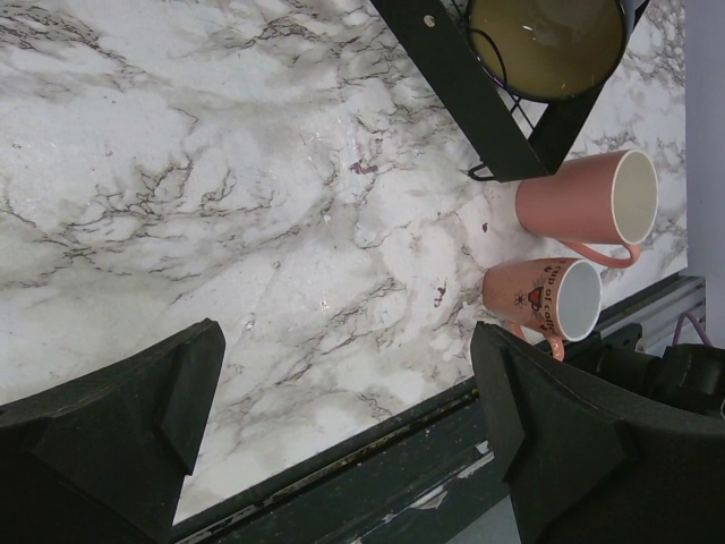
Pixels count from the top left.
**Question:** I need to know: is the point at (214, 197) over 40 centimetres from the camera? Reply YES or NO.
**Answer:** NO

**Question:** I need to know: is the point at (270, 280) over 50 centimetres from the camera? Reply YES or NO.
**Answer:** NO

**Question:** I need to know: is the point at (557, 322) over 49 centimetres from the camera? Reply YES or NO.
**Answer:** NO

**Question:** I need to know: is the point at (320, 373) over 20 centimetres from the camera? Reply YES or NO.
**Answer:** YES

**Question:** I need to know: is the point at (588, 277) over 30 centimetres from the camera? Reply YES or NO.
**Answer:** YES

